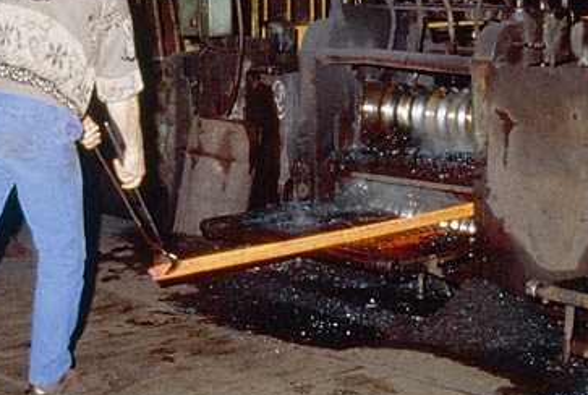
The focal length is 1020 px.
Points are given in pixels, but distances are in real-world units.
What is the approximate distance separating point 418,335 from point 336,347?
52cm

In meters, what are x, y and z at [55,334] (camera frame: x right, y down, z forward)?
(-1.11, 0.63, 4.79)

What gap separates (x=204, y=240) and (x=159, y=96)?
166cm

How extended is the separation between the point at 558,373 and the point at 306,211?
2.58 metres

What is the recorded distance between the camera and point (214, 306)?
663 centimetres

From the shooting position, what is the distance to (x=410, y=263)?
20.6ft

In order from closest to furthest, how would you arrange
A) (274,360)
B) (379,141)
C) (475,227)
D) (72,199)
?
(72,199) → (274,360) → (475,227) → (379,141)

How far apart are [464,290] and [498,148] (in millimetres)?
927

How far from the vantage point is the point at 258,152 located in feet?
26.5

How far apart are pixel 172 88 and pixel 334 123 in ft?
5.39

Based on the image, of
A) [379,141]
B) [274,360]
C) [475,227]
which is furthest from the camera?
[379,141]

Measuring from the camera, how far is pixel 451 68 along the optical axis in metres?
6.79

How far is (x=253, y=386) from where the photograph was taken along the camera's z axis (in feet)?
17.1

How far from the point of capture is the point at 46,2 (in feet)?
15.2

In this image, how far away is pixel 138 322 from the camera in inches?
247

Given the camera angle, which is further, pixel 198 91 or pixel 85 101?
pixel 198 91

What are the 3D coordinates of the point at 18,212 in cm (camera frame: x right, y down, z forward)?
(-233, 13, 868)

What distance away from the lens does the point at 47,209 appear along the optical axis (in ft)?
15.3

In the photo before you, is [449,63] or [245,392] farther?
[449,63]

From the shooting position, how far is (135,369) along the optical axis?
5.43 metres

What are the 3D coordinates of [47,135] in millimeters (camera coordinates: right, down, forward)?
(-1119, -284, 4636)

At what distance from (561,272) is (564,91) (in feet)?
3.63
